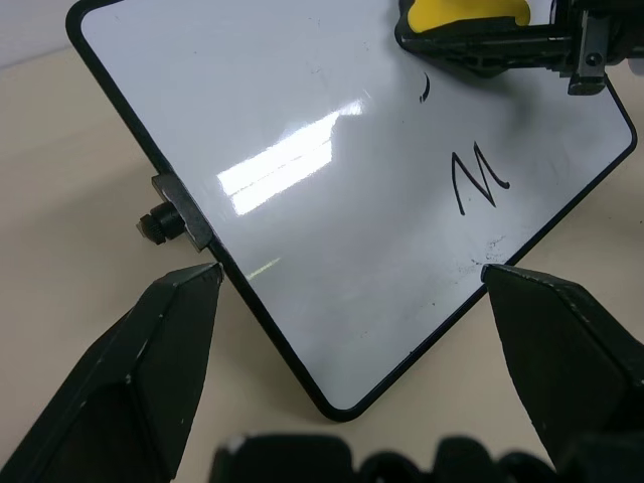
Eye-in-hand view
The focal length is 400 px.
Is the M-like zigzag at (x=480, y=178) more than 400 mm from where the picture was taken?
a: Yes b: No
b
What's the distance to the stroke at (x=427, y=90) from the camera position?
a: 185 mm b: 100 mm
a
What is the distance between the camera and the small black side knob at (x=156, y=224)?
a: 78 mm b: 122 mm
b
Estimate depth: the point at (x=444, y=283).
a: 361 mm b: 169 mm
b
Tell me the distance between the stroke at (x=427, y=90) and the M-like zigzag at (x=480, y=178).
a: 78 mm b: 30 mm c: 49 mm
c
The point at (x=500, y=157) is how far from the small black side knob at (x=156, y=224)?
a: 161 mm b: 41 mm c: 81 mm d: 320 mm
a
